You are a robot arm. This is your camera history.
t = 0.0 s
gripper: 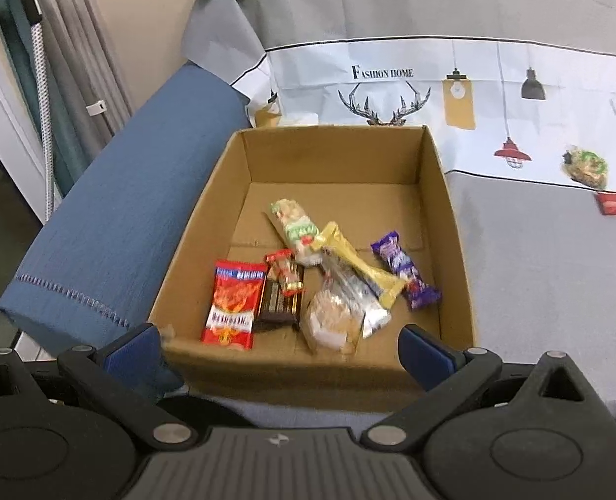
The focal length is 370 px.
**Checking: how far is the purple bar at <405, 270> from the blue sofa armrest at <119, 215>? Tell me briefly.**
approx 33.2 cm

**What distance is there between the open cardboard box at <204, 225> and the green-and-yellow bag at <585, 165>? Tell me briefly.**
Estimated: 67.1 cm.

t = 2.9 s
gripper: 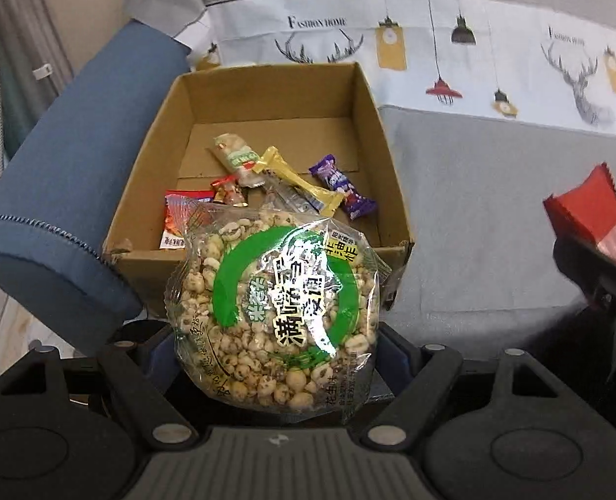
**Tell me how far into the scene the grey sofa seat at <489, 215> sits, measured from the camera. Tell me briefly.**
Roughly 48.4 cm from the viewpoint.

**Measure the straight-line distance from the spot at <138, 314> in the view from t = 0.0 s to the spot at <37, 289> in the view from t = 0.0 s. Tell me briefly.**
11.2 cm or so.

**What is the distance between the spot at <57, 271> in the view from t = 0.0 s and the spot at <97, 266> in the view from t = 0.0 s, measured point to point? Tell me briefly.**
Somewhere around 4.5 cm.

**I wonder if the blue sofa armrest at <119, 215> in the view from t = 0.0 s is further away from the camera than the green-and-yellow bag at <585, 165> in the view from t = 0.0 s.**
no

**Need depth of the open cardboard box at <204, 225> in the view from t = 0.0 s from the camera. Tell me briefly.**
It's 41.6 cm away.

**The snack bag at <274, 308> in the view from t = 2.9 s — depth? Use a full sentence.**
The camera is 12.5 cm from the snack bag at <274, 308> in the view from t = 2.9 s.

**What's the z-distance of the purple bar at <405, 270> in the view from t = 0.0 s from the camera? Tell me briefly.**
I'd say 41.3 cm.

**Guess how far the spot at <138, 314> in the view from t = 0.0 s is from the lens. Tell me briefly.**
Estimated at 32.9 cm.

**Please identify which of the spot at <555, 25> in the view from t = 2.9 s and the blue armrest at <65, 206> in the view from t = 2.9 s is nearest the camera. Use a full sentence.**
The blue armrest at <65, 206> in the view from t = 2.9 s is closer.

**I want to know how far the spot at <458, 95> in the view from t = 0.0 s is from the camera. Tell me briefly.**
Its depth is about 64.3 cm.

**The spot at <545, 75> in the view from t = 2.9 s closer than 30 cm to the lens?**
no

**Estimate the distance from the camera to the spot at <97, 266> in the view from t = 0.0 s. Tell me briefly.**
I'd estimate 32.6 cm.

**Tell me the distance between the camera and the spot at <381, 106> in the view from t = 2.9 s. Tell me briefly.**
Maybe 63.2 cm.

